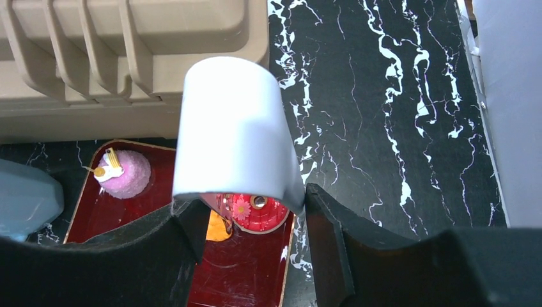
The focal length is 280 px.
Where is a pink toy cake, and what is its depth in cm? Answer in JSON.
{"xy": [123, 180], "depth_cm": 29.9}
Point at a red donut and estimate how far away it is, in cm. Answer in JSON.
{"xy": [258, 212], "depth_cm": 28.6}
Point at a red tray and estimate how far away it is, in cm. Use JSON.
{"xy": [240, 274], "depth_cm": 30.2}
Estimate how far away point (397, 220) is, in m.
0.32
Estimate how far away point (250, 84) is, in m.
0.12
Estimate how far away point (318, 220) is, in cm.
10.6
